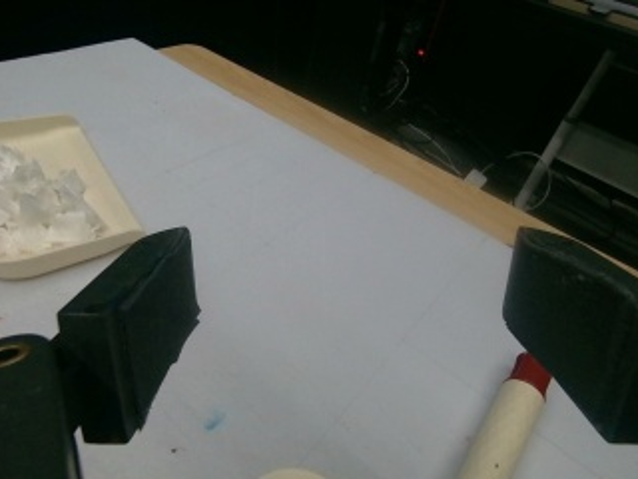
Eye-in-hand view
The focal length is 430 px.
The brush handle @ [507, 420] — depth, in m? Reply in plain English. In this image, the depth of the brush handle @ [507, 420] is roughly 0.23m.
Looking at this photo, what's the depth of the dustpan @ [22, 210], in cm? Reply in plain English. The range from the camera to the dustpan @ [22, 210] is 30cm.
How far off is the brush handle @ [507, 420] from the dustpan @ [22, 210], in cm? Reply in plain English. The distance from the dustpan @ [22, 210] to the brush handle @ [507, 420] is 34cm.
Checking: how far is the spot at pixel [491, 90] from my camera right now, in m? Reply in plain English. The camera sees the spot at pixel [491, 90] at a depth of 1.62m.
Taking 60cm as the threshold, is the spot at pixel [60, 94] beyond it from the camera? no
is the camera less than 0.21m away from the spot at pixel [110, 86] no
